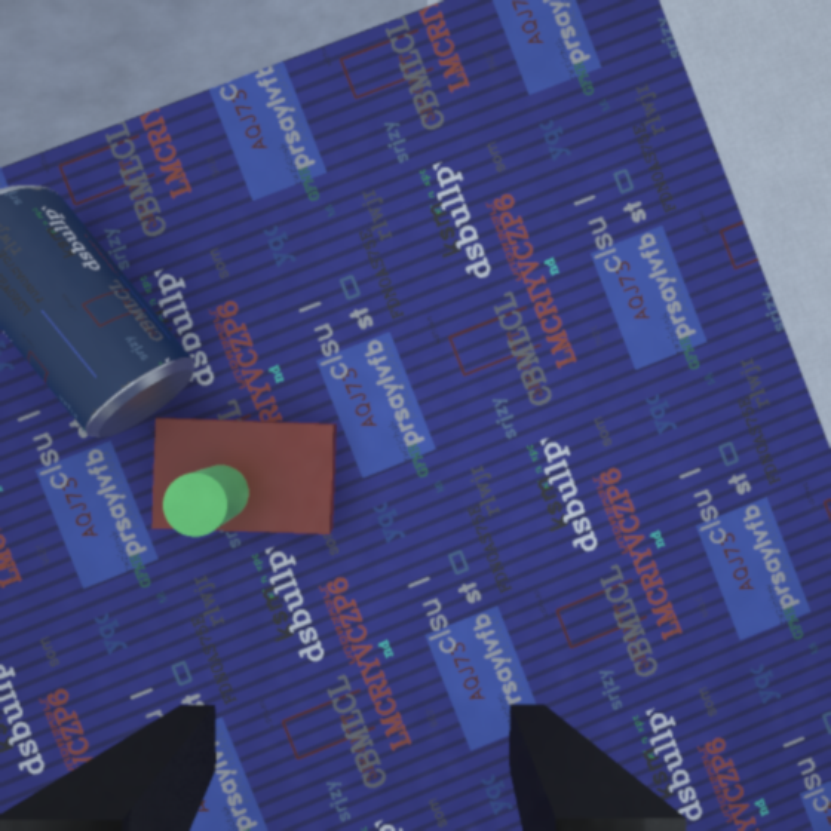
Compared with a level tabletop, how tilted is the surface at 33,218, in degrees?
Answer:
Around 40 deg.
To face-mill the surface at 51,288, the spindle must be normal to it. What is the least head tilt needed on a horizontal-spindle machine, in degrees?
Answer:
Around 76 deg.
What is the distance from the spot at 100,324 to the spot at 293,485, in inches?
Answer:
Around 5 inches.
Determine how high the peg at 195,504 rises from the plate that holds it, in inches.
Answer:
Around 2 inches.
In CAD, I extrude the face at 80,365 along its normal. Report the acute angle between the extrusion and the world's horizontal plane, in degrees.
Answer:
Around 82 deg.
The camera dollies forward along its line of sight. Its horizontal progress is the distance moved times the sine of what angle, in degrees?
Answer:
Around 2 deg.
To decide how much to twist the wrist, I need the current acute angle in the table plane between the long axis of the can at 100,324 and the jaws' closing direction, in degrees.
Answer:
Around 51 deg.
